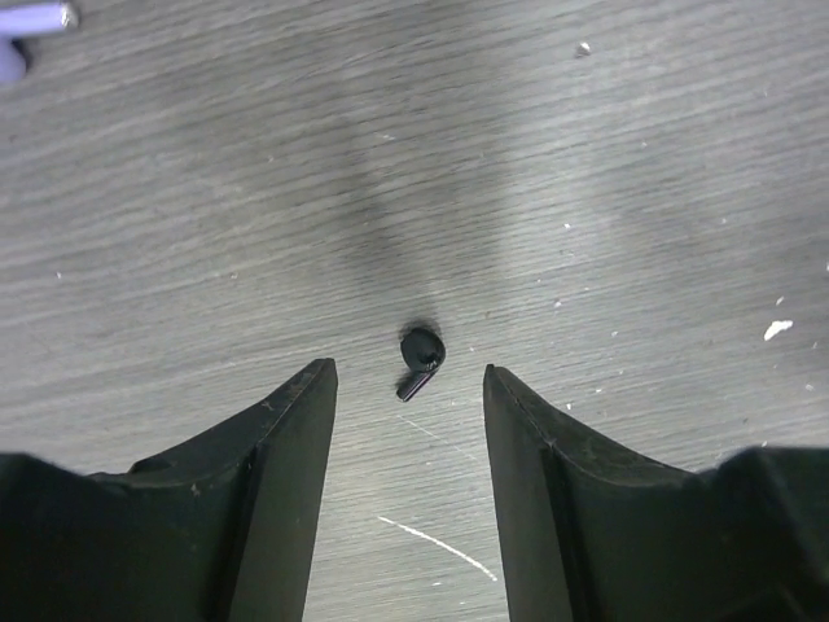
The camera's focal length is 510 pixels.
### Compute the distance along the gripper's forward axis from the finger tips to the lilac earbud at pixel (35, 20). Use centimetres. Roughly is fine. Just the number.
6

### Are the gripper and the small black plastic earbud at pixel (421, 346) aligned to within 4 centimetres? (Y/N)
Y

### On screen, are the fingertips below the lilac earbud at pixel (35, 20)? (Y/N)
Y

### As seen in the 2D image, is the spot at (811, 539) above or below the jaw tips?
below

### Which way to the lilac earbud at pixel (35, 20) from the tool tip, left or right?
left

